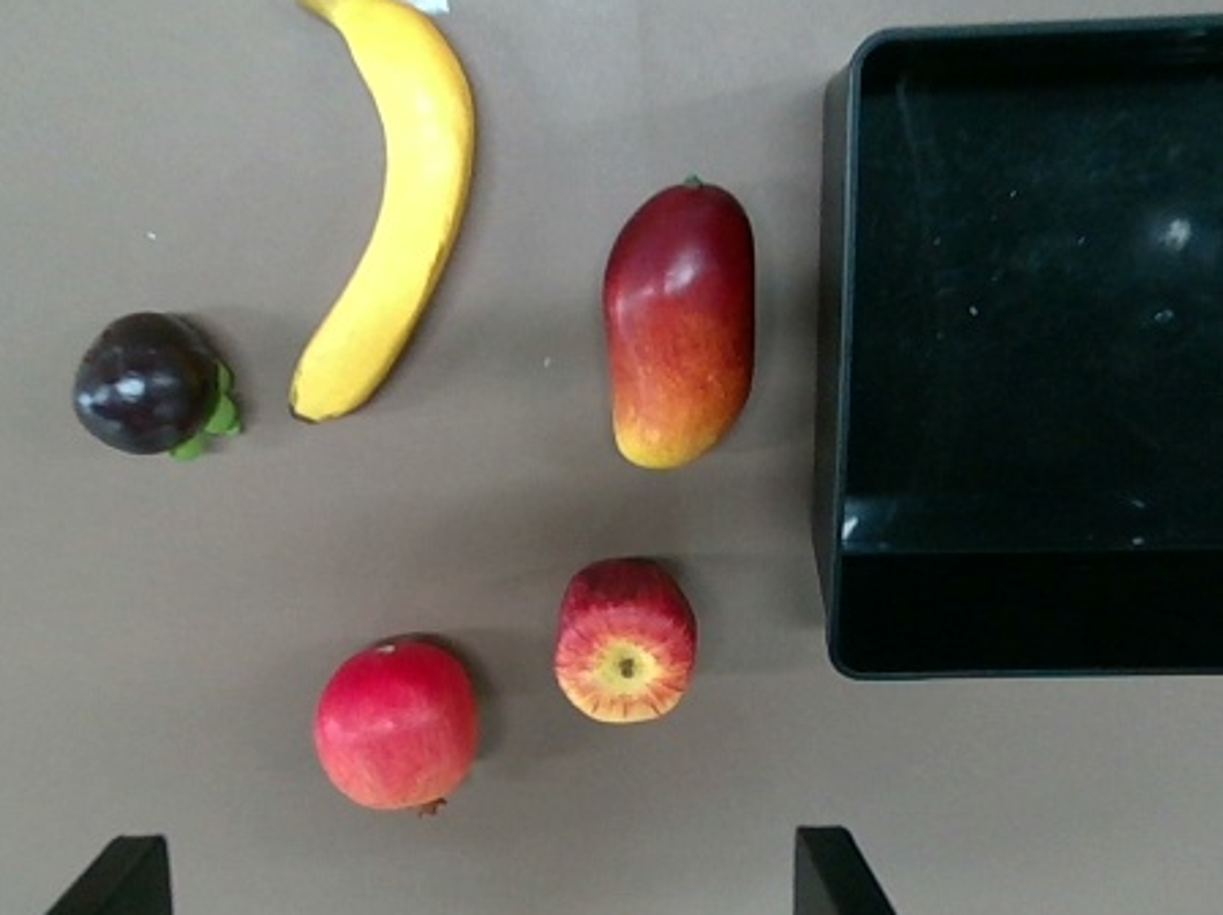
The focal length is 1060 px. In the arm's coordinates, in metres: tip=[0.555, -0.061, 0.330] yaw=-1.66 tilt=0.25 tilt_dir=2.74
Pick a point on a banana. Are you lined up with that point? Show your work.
Banana: at (393, 186)
Spot straight below the gripper: (588, 353)
Offset right in the image ≈ -0.076 m
Offset up in the image ≈ 0.079 m
Image right, in the arm's axes = (cos(yaw), sin(yaw)) = (cos(-1.66), sin(-1.66)) = (-0.089, -0.996)
Image up, in the arm's axes = (-sin(yaw), cos(yaw)) = (0.996, -0.089)
Move = offset right * image right + offset up * image up = -0.076 * (-0.089, -0.996) + 0.079 * (0.996, -0.089) = (0.085, 0.069) m
New position = tip + move = (0.555, -0.061) + (0.085, 0.069) = (0.640, 0.008) m
Length of the move = sqrt(0.085^2 + 0.069^2) = 0.109 m
Lined up (within 0.02 m)? 0.109 >= 0.02, so no
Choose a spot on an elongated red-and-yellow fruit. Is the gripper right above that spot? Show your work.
Elongated red-and-yellow fruit: at (679, 322)
Spot straight below the gripper: (588, 353)
Offset right in the image ≈ 0.039 m
Offset up in the image ≈ 0.025 m
Image right, in the arm's axes = (cos(yaw), sin(yaw)) = (cos(-1.66), sin(-1.66)) = (-0.089, -0.996)
Image up, in the arm's axes = (-sin(yaw), cos(yaw)) = (0.996, -0.089)
Move = offset right * image right + offset up * image up = 0.039 * (-0.089, -0.996) + 0.025 * (0.996, -0.089) = (0.021, -0.041) m
New position = tip + move = (0.555, -0.061) + (0.021, -0.041) = (0.576, -0.102) m
Length of the move = sqrt(0.021^2 + (-0.041)^2) = 0.046 m
Lined up (within 0.02 m)? 0.046 >= 0.02, so no
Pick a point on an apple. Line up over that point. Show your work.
Apple: at (622, 638)
Spot straight below the gripper: (588, 353)
Offset right in the image ≈ 0.016 m
Offset up in the image ≈ -0.113 m
Image right, in the arm's axes = (cos(yaw), sin(yaw)) = (cos(-1.66), sin(-1.66)) = (-0.089, -0.996)
Image up, in the arm's axes = (-sin(yaw), cos(yaw)) = (0.996, -0.089)
Move = offset right * image right + offset up * image up = 0.016 * (-0.089, -0.996) + (-0.113) * (0.996, -0.089) = (-0.114, -0.006) m
New position = tip + move = (0.555, -0.061) + (-0.114, -0.006) = (0.441, -0.067) m
Length of the move = sqrt((-0.114)^2 + (-0.006)^2) = 0.114 m
Already lined up (within 0.02 m)? 0.114 >= 0.02, so no
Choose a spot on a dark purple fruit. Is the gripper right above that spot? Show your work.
Dark purple fruit: at (156, 385)
Spot straight below the gripper: (588, 353)
Offset right in the image ≈ -0.181 m
Offset up in the image ≈ 0.000 m
Image right, in the arm's axes = (cos(yaw), sin(yaw)) = (cos(-1.66), sin(-1.66)) = (-0.089, -0.996)
Image up, in the arm's axes = (-sin(yaw), cos(yaw)) = (0.996, -0.089)
Move = offset right * image right + offset up * image up = -0.181 * (-0.089, -0.996) + 0.000 * (0.996, -0.089) = (0.016, 0.180) m
New position = tip + move = (0.555, -0.061) + (0.016, 0.180) = (0.571, 0.119) m
Length of the move = sqrt(0.016^2 + 0.180^2) = 0.181 m
Lined up (within 0.02 m)? 0.181 >= 0.02, so no
